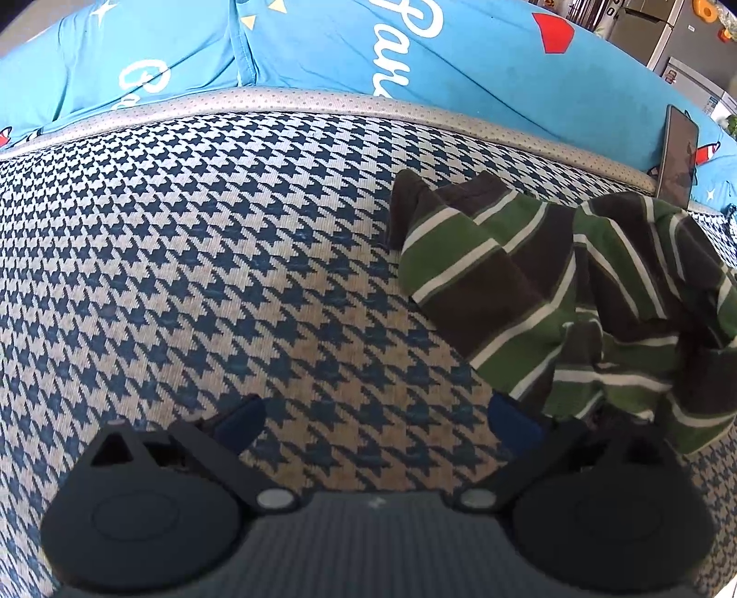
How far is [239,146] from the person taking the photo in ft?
0.778

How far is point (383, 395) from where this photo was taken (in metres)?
0.158

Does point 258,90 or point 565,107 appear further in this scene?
point 565,107

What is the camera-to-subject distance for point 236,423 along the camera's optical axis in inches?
4.19

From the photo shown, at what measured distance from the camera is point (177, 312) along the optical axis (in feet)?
0.536

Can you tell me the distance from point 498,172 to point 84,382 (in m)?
0.340

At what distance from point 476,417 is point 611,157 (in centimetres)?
40.9

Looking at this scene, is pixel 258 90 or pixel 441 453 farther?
pixel 258 90

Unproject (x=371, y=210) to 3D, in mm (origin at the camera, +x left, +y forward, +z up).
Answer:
(3, 217, 70)

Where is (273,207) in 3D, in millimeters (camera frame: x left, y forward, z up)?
(66, 207, 71)

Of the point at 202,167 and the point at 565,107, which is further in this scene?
the point at 565,107

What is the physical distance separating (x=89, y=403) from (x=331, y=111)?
302 millimetres

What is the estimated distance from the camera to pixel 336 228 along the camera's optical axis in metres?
0.205

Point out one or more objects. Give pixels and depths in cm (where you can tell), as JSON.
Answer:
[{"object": "bare blue-and-white houndstooth sofa cover", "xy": [207, 276], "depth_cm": 17.6}, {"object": "striped garment", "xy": [553, 295]}]

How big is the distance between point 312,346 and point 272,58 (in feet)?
0.955

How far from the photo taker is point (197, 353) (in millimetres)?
154

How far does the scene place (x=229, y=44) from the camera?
0.234 metres

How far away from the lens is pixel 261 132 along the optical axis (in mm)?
250
